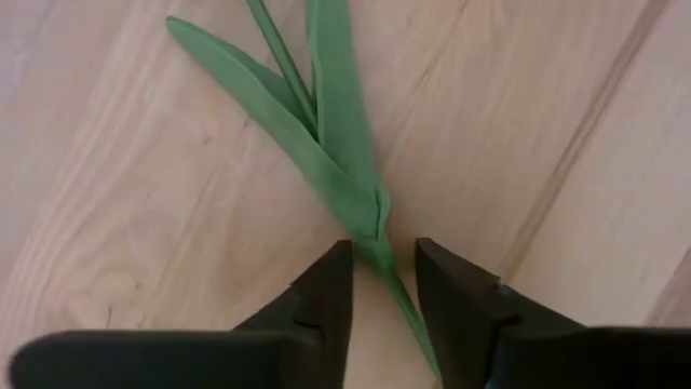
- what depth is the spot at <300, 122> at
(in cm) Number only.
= 10.6
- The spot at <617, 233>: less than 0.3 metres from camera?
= Yes.
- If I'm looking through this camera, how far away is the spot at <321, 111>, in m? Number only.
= 0.105
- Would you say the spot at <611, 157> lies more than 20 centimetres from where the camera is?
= No.
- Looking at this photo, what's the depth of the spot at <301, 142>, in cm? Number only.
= 10.6
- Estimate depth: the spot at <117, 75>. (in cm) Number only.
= 11.0
